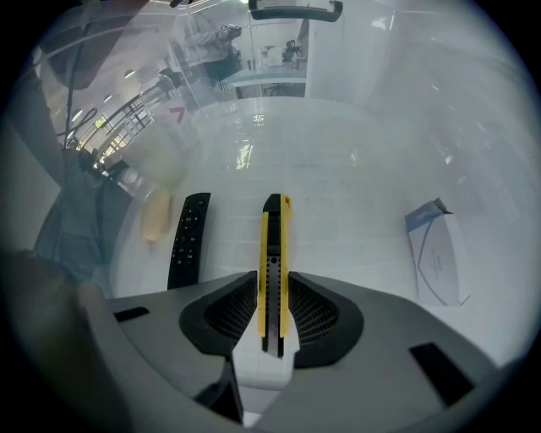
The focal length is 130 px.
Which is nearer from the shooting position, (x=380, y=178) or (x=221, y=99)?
(x=380, y=178)

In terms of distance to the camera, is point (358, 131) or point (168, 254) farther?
point (358, 131)

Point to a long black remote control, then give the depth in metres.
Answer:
(187, 242), 0.126 metres

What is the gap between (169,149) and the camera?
181 mm

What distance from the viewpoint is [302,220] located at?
149 mm

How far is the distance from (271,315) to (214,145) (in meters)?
0.286

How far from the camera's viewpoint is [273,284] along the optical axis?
10.1 cm

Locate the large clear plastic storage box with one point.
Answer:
[364,153]

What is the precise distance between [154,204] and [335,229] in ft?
0.828

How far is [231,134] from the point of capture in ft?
0.773

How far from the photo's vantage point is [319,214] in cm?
15.0

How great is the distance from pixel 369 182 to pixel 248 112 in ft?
1.063

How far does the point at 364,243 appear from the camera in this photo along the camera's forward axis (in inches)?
5.12

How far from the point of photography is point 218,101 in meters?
0.329

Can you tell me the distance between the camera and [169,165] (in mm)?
188

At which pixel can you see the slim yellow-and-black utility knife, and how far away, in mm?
(272,237), 116 mm

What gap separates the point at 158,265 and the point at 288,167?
23.5 cm

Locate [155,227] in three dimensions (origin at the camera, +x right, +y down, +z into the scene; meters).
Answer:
(-0.166, 0.020, 0.144)

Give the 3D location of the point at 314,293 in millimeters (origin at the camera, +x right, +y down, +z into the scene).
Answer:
(25, 47, 66)

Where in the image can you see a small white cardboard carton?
(439, 254)

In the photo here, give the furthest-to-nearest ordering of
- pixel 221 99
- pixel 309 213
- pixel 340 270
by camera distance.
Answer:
pixel 221 99 → pixel 309 213 → pixel 340 270
